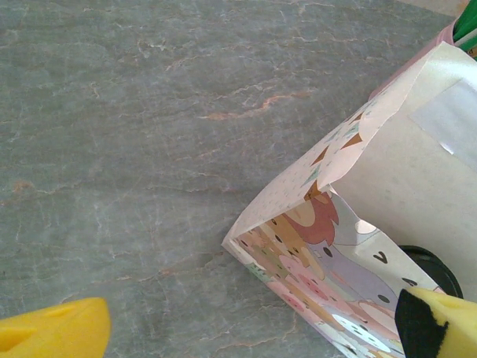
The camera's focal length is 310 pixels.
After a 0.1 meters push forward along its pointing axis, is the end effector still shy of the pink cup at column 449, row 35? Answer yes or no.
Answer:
yes
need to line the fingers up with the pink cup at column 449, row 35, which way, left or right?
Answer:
right
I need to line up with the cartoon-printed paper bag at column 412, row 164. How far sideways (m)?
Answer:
0.125 meters right
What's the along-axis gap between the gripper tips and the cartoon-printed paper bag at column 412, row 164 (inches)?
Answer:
6.1 inches
